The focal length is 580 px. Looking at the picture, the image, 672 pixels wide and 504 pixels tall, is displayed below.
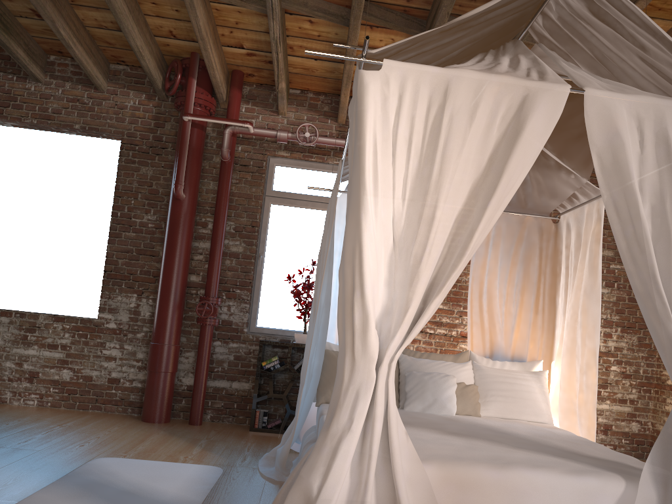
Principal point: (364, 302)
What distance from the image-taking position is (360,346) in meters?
2.25

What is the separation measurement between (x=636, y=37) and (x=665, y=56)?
15 cm

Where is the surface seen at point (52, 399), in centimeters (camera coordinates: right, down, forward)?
(-295, 92, 547)

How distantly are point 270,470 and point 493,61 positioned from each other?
111 inches

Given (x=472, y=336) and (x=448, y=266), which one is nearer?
(x=448, y=266)

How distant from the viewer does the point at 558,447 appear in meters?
3.11

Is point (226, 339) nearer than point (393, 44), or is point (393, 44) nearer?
point (393, 44)

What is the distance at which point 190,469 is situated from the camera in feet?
12.3

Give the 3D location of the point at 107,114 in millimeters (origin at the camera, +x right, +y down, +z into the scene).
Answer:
(-2519, -1829, 5644)

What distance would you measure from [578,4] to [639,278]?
1291 millimetres

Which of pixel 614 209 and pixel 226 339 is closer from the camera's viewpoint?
pixel 614 209

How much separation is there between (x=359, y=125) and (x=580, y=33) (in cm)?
131

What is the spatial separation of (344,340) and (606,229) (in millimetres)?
4656

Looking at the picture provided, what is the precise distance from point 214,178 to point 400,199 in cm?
382

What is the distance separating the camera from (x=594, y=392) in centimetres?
389

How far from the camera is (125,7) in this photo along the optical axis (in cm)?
433

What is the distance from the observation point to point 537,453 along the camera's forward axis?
9.34 feet

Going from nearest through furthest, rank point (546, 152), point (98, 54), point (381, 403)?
point (381, 403), point (546, 152), point (98, 54)

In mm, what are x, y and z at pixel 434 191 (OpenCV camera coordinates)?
(272, -439, 2293)

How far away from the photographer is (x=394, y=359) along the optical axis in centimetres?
226

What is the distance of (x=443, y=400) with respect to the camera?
401 centimetres

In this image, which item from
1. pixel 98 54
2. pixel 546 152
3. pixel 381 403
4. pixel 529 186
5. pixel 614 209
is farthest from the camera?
pixel 98 54

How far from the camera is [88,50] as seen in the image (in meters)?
5.14
